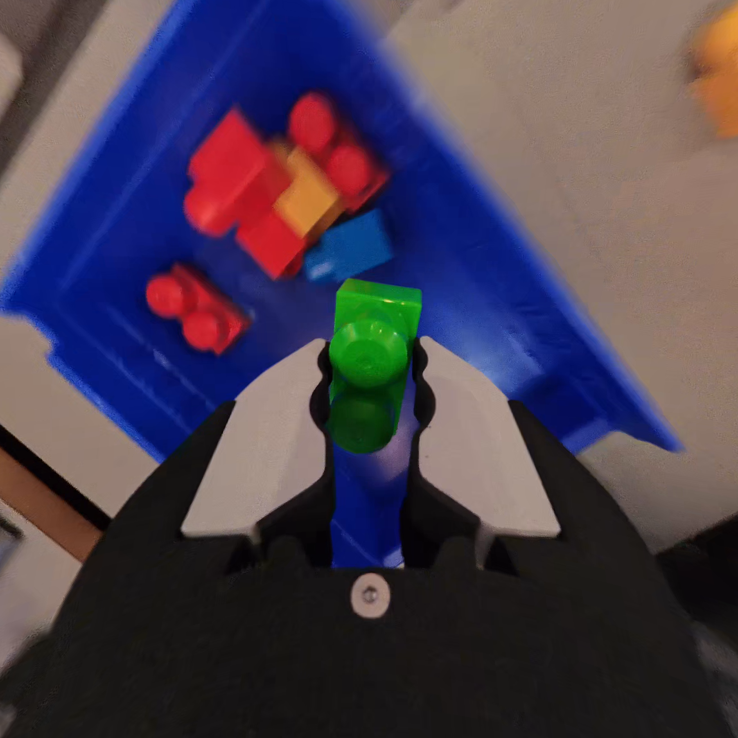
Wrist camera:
- Is the point at 607,94 farther from the camera than the point at 20,456? (yes/no)
- No
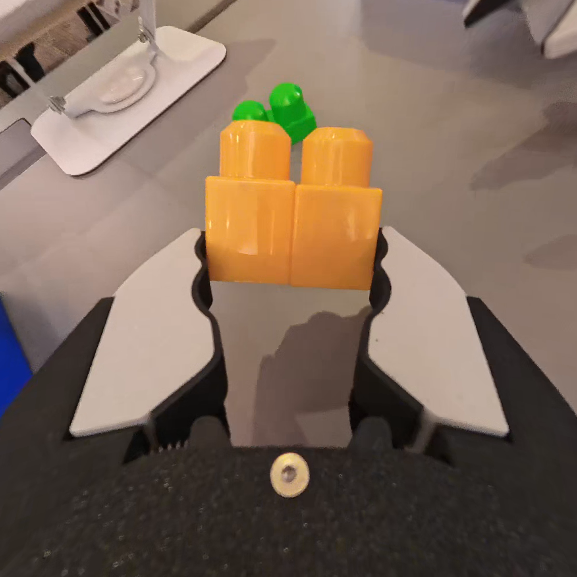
- Is the point at 1,518 farther from the camera than the point at 215,160? (yes/no)
- No
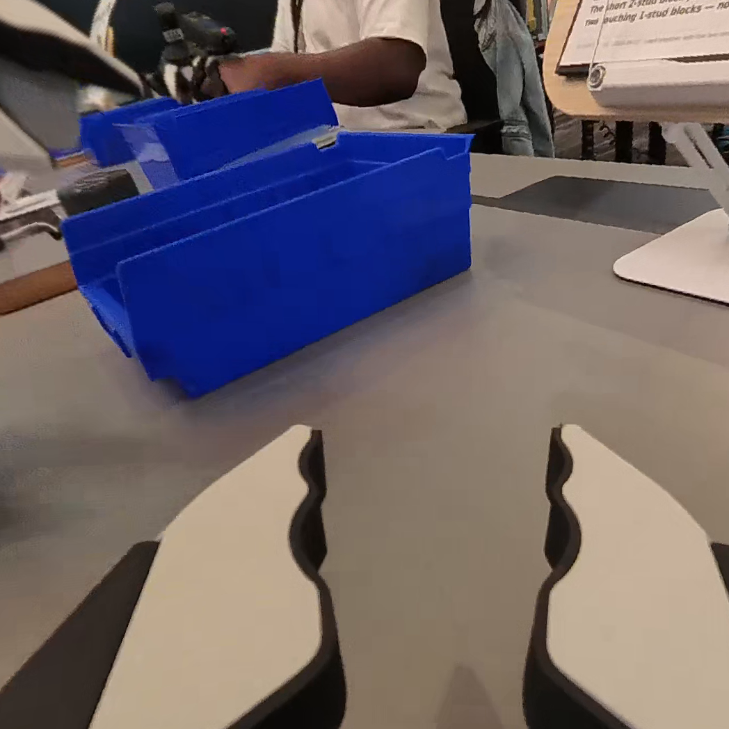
- Is the point at 441,57 farther from the camera than the point at 273,523? (yes/no)
- Yes
